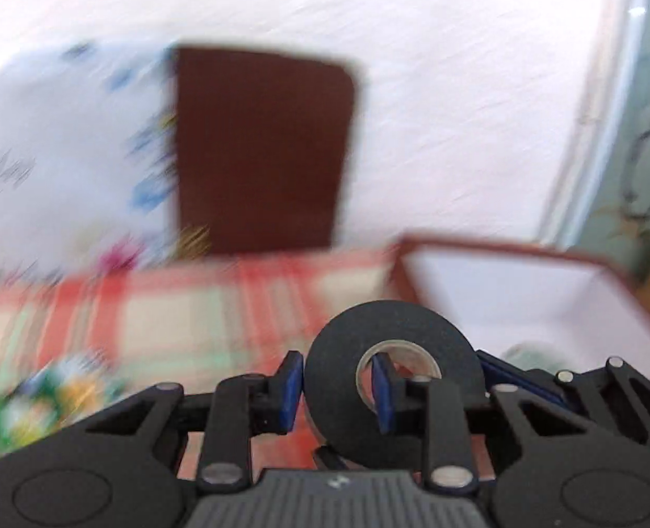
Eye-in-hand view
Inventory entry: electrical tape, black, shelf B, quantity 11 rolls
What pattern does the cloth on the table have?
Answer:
The cloth has a plaid pattern with red, cream and green bands.
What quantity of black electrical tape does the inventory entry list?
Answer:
The entry lists 11 rolls.
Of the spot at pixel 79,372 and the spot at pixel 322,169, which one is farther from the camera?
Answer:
Farther: the spot at pixel 322,169
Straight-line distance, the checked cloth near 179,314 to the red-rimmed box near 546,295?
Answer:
Best guess: 35.9 cm.
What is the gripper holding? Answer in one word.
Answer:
Tape
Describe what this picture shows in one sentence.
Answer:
A black robotic gripper holds a roll of black tape above a table with a checked cloth, with an open box to the right and a dark brown chair back against a white wall.
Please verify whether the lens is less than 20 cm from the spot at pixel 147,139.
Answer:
No.
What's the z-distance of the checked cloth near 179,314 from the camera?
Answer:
That's 32.4 cm.
